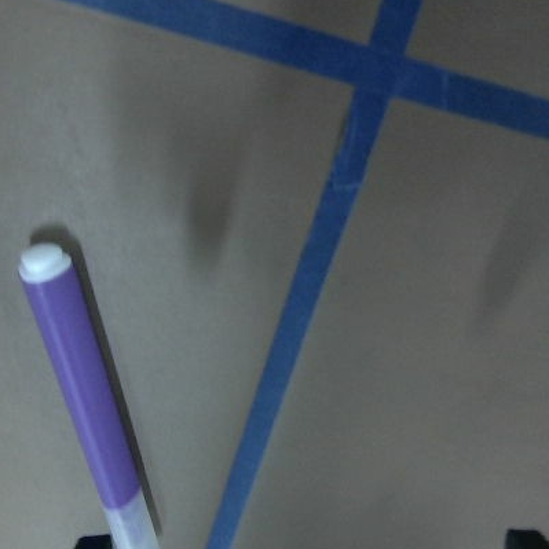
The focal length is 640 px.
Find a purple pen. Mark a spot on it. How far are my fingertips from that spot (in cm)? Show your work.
Where the fingertips would meet: pixel (305, 546), depth: about 16.0 cm
Purple pen: pixel (48, 274), depth: about 18.1 cm
Forward = object depth - fingertip depth = 18.1 - 16.0 = 2.1 cm
Right of the fingertips: about -7.1 cm
Down from the fingertips: about -7.0 cm
Total distance = sqrt(forward^2 + right^2 + down^2) = sqrt(2.1^2 + (-7.1)^2 + (-7.0)^2) = 10.2 cm
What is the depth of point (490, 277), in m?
0.20
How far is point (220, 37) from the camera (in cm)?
16.2
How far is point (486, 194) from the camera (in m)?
0.19
